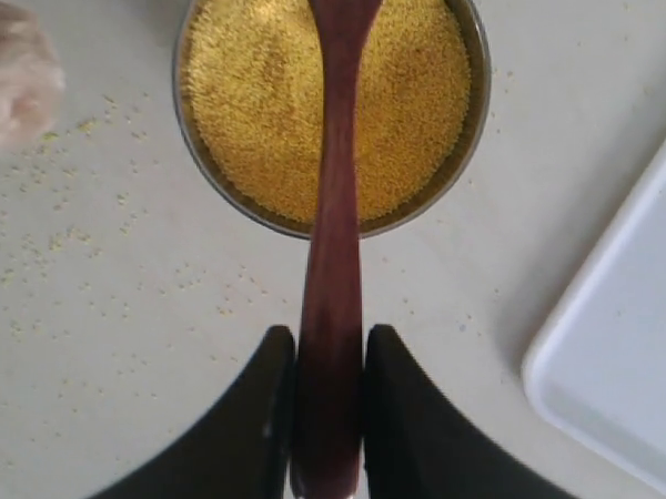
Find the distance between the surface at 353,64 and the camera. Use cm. 12 cm
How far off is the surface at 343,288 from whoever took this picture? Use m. 0.11 m
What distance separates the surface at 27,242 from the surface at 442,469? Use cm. 30 cm
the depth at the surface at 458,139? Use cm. 26 cm
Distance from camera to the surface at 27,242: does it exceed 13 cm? yes
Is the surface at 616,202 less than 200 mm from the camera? no
